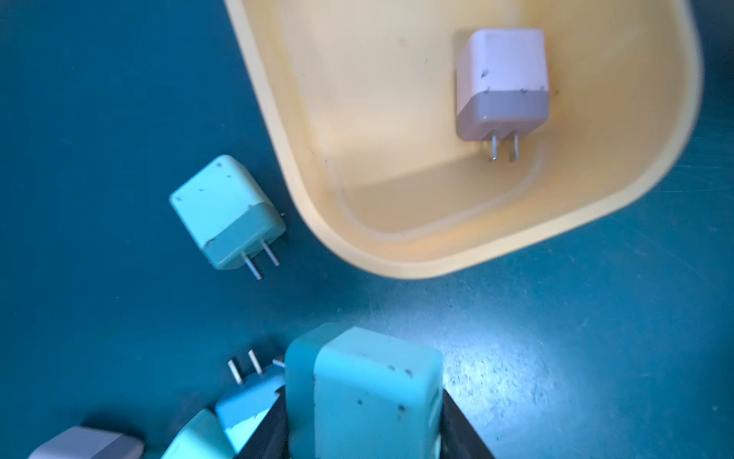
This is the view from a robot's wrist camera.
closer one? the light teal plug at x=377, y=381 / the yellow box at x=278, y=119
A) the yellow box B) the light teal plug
B
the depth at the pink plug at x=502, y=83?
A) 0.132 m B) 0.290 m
A
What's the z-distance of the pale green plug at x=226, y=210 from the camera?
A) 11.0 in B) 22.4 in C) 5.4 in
C
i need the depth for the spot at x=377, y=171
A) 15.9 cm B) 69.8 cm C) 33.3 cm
A
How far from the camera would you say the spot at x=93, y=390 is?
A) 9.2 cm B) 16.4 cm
B
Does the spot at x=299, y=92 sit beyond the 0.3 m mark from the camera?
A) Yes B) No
B
